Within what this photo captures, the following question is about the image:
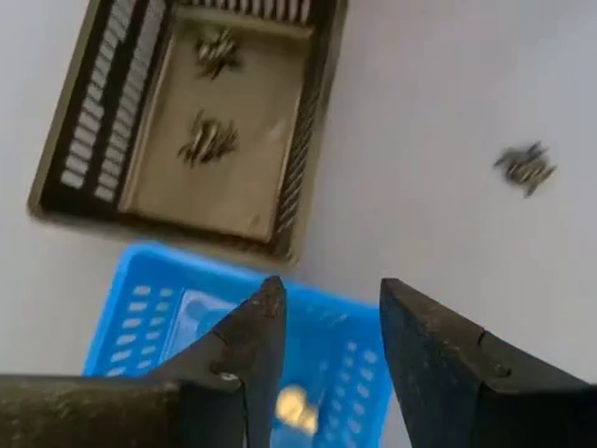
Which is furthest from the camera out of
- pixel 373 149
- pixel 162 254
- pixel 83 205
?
pixel 373 149

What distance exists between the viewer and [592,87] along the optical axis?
0.239m

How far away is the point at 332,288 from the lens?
21.4 centimetres

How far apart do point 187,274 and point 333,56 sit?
11.4cm

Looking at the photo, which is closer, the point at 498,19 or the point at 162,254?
the point at 162,254

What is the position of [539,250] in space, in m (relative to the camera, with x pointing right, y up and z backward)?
(0.130, -0.015, -0.222)

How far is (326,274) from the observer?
8.46 inches

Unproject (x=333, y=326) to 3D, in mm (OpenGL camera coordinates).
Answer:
(17, -50, -196)

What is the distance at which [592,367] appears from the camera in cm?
21.3

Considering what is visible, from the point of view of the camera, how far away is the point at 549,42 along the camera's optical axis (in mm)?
242

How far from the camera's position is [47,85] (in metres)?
0.225

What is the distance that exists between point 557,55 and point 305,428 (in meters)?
0.253

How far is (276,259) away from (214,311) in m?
0.064

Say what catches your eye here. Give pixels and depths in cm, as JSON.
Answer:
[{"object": "black basket", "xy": [193, 112], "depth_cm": 22.4}, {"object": "yellowish trinket", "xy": [296, 407], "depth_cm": 19.7}, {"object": "blue basket", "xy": [193, 316], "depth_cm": 20.6}]

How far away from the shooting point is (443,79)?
0.773 ft

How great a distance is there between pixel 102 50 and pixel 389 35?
0.517ft

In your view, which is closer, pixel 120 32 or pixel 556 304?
pixel 120 32

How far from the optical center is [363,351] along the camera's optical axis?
0.578 feet
